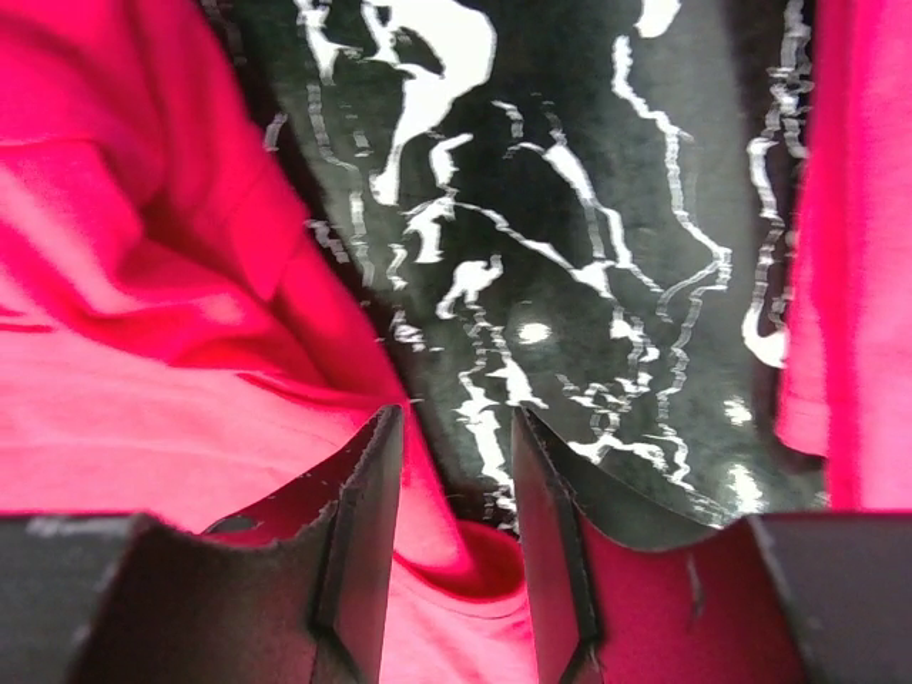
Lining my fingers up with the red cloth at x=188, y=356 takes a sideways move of 2.6 inches to the left.
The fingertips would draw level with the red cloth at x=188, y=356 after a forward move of 0.2 inches.
